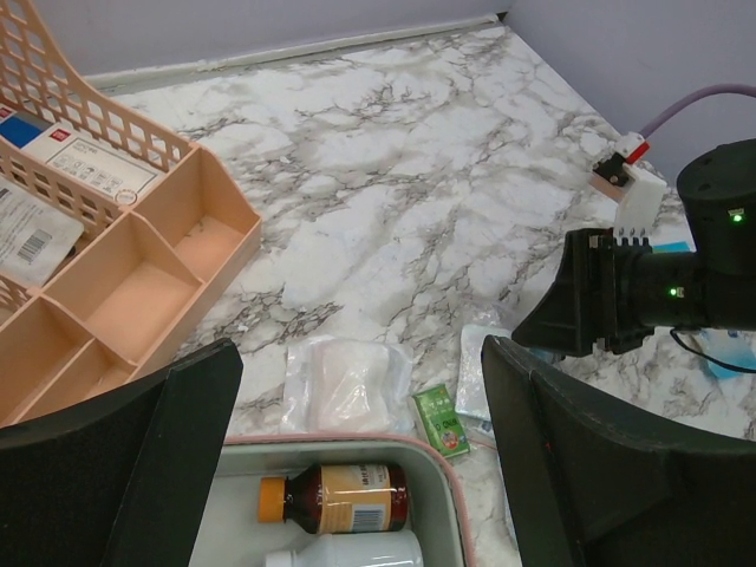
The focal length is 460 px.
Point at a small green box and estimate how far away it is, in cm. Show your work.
Position in the image: (434, 406)
Opposite edges: (427, 390), (453, 455)
Size in the image = sqrt((453 - 427)^2 + (455 - 390)^2) = 70 px
True size ≈ 5.5 cm
Depth = focal length * true size / size in the image = 460 * 5.5 / 70 = 36.1 cm
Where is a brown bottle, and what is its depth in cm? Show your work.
Position in the image: (332, 499)
Opposite edges: (258, 500), (407, 497)
Size in the image = sqrt((407 - 258)^2 + (500 - 497)^2) = 149 px
True size ≈ 9.9 cm
Depth = focal length * true size / size in the image = 460 * 9.9 / 149 = 30.6 cm
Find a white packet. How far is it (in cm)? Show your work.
Position in the image: (345, 386)
Opposite edges: (285, 383), (409, 386)
Size in the image = sqrt((409 - 285)^2 + (386 - 383)^2) = 124 px
True size ≈ 10.7 cm
Depth = focal length * true size / size in the image = 460 * 10.7 / 124 = 39.7 cm
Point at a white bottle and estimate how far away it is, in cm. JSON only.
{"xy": [395, 548], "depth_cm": 30.1}
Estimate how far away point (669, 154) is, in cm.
69.4
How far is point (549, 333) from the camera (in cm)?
39.4
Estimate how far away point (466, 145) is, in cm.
59.7
